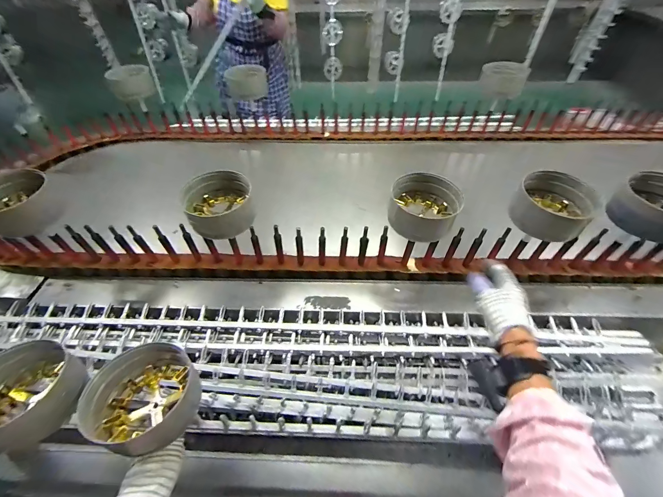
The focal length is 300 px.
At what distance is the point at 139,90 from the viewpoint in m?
1.067

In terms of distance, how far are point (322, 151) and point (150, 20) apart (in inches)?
72.62

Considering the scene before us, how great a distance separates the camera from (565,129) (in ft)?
3.777

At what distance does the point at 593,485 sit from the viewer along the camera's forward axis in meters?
0.297

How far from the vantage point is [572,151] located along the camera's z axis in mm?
1195

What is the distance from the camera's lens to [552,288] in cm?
75.0

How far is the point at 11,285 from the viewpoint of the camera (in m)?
0.737

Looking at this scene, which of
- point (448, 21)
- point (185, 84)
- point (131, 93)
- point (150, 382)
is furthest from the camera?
point (185, 84)

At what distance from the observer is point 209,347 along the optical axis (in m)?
0.659

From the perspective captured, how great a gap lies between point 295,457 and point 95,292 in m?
0.666

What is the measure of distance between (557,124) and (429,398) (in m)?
1.167

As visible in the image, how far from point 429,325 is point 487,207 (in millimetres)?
836

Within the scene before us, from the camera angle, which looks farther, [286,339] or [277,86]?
[277,86]

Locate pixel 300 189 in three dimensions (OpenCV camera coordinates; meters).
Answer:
(-0.134, -0.256, 1.281)

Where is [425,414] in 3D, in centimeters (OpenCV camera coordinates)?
(18.5, 32.6, 58.2)

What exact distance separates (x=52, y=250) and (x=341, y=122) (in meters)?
0.979

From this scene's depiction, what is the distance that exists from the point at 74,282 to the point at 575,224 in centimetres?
115.8

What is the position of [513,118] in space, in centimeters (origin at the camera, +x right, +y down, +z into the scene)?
(70.6, -50.5, 115.3)

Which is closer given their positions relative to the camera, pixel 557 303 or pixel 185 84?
pixel 557 303

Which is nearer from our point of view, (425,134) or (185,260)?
(185,260)

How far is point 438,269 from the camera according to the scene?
73.9 cm

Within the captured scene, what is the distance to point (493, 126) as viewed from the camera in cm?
115.9

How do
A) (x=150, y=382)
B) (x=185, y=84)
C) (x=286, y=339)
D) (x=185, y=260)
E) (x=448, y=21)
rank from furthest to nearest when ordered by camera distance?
(x=185, y=84) > (x=448, y=21) > (x=185, y=260) > (x=286, y=339) > (x=150, y=382)
